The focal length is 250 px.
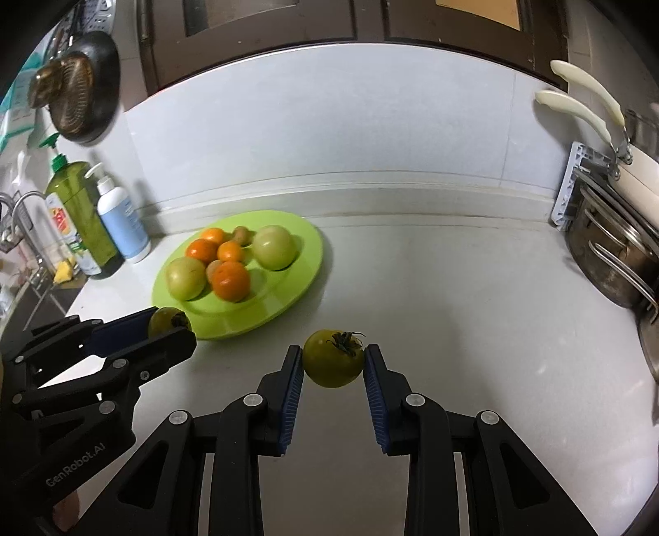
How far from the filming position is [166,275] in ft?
0.775

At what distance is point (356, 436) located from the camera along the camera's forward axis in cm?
15.8

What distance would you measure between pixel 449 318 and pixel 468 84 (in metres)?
0.296

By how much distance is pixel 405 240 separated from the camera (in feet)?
1.010

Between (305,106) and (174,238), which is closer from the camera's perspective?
(305,106)

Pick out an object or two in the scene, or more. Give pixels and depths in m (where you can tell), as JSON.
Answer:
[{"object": "white pan", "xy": [641, 176]}, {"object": "lime-green plate", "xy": [307, 252], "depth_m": 0.280}, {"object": "sink tap", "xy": [17, 215]}]

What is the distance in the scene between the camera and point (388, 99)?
25.0cm

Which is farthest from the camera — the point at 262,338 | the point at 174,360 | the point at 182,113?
the point at 182,113

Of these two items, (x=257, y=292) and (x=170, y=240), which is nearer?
(x=257, y=292)

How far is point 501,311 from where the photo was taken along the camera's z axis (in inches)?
8.61

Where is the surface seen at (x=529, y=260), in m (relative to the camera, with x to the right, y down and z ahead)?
(0.265, -0.031, 0.266)

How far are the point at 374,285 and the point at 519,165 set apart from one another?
0.309 m

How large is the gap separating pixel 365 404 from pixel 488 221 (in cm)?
32.4

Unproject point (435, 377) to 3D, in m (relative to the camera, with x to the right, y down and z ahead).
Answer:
(0.083, 0.075, 0.183)

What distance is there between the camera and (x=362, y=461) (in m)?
0.144

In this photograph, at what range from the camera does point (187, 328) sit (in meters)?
0.117

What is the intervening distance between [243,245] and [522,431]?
14.20 inches

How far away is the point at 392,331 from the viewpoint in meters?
0.219
